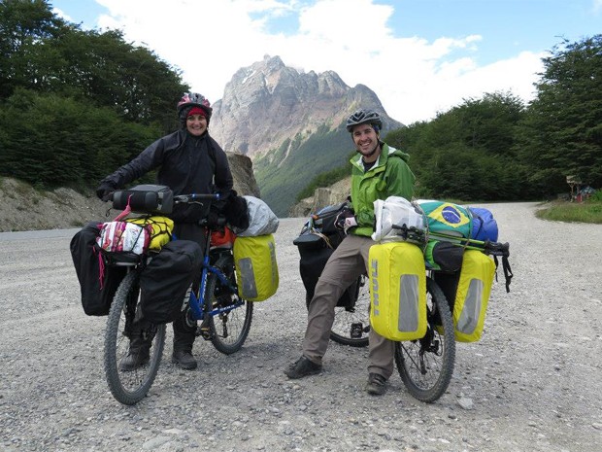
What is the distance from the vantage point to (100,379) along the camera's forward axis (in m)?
3.73

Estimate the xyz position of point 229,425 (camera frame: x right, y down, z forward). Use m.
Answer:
(-0.47, 1.30, 3.00)

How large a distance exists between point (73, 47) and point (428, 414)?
35809 millimetres

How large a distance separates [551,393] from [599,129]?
27013mm

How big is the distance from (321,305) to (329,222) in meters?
0.82

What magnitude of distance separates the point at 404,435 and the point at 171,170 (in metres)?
2.78

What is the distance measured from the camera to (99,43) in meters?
35.4

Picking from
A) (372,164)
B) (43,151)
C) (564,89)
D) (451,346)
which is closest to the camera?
(451,346)

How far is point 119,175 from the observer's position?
3662mm

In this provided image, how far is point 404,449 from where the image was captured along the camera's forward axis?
8.89 feet

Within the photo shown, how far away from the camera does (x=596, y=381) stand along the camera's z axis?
3.86 m

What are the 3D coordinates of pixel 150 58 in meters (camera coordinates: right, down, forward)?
(-11.93, -13.20, 36.16)

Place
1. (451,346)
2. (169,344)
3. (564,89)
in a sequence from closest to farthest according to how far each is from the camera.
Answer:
(451,346) → (169,344) → (564,89)

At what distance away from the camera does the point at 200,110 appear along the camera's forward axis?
13.2 feet

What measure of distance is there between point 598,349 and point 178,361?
164 inches

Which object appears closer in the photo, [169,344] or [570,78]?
[169,344]

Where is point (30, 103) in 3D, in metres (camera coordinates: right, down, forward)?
(-13.34, -6.03, 22.56)

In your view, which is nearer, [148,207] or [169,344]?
[148,207]

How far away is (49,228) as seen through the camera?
18.3 metres

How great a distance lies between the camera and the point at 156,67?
36562 mm

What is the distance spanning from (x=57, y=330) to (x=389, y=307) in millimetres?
3976

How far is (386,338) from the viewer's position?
3.46 meters

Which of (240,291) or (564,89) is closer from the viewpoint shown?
(240,291)
